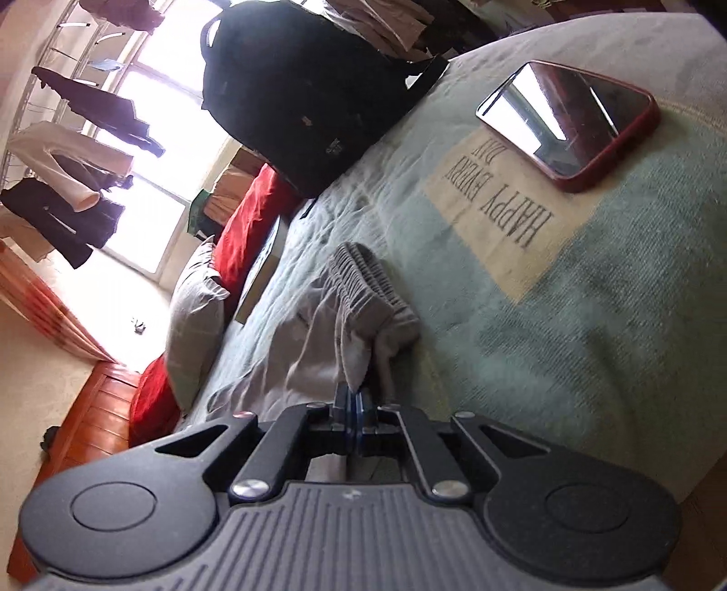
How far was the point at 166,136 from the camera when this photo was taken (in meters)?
2.10

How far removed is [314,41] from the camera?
432 millimetres

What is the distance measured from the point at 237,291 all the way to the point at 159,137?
6.977ft

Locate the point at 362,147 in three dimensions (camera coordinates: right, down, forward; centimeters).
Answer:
(1.6, -27.8, 52.6)

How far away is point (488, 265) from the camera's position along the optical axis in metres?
0.15

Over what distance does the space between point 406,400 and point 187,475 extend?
0.393 ft

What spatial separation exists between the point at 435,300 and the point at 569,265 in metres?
0.08

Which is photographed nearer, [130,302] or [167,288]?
[130,302]

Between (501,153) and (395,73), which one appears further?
(395,73)

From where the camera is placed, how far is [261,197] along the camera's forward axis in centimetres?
88.5

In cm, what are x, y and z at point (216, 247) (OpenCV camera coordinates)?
(-54.3, -25.9, 125.6)

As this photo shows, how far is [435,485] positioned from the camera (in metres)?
0.06

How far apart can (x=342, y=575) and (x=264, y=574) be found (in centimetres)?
1.1

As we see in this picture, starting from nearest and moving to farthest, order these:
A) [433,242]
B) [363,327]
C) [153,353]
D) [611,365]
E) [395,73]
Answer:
[611,365]
[363,327]
[433,242]
[395,73]
[153,353]

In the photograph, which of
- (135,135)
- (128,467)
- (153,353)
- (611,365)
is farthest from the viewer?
(153,353)

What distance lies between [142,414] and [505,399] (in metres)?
1.43

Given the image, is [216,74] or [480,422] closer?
[480,422]

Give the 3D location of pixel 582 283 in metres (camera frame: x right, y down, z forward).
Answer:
(0.085, -0.011, 0.104)

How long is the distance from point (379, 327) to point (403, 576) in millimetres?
134

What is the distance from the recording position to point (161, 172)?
2233 millimetres

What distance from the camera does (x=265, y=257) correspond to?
651 millimetres

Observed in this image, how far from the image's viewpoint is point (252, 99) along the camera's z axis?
0.53m

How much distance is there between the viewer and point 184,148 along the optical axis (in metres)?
2.18
